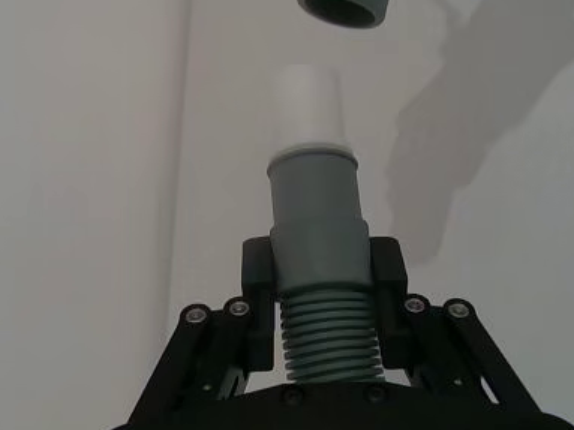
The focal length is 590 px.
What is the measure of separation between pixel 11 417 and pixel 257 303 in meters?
0.328

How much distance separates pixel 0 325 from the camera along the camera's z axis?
410mm

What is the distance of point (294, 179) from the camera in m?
0.158

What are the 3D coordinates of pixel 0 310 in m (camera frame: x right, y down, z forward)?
(-0.197, 0.066, 0.412)

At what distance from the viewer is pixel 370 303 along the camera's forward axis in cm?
14.9

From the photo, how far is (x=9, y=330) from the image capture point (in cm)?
41.1

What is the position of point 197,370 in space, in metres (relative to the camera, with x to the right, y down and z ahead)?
(-0.020, 0.035, 0.135)

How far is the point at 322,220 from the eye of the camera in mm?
154

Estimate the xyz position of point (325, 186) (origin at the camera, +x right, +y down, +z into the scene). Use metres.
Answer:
(0.010, -0.008, 0.156)

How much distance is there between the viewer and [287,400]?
0.384 feet

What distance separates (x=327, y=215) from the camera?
155 millimetres

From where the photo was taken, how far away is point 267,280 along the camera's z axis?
0.152m

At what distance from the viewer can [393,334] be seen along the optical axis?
143mm
